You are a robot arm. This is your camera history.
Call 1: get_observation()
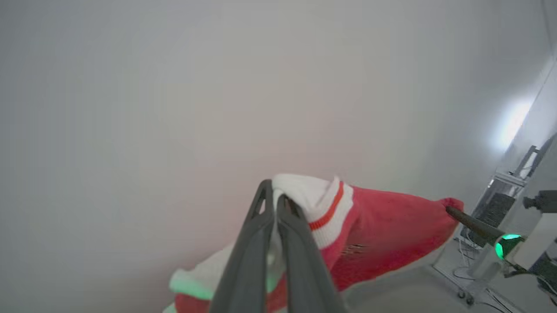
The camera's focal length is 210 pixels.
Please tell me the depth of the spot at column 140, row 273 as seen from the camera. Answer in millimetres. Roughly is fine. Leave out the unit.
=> 247
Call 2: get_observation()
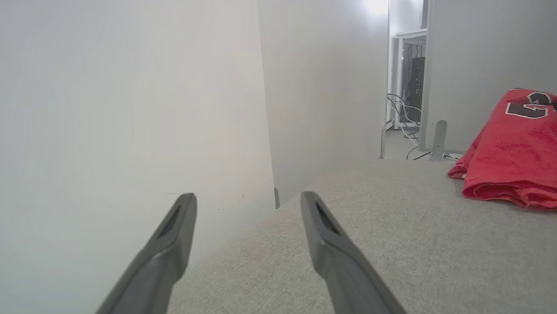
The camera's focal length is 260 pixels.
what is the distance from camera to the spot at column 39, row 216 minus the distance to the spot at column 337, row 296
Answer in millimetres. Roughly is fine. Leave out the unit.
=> 167
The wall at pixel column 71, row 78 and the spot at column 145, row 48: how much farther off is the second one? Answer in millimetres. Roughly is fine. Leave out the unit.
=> 57
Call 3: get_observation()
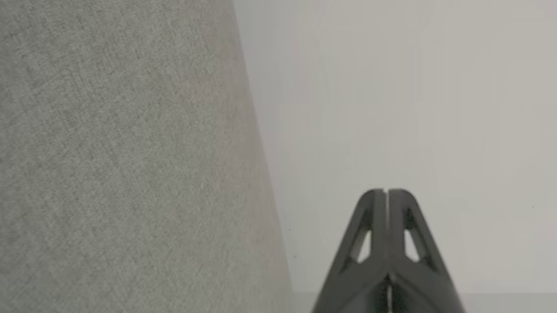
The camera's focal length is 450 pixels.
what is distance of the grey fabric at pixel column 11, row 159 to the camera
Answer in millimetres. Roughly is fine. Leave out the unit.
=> 178
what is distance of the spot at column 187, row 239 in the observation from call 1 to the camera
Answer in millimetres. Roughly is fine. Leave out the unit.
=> 262
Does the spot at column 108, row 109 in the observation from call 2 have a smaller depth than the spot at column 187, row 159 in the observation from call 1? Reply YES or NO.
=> NO
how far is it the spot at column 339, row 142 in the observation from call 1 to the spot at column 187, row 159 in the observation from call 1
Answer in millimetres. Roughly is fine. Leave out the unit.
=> 213
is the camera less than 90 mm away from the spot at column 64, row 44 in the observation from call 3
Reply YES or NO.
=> NO
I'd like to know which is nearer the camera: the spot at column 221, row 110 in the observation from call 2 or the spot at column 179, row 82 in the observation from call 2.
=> spot at column 179, row 82 in the observation from call 2
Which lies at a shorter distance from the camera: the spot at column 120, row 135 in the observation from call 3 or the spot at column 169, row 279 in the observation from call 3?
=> spot at column 120, row 135 in the observation from call 3
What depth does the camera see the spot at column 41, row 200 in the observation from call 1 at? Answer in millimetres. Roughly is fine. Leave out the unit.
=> 189
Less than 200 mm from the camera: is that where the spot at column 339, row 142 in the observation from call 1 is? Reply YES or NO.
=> NO
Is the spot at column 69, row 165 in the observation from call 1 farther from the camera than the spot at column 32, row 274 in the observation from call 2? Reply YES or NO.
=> NO
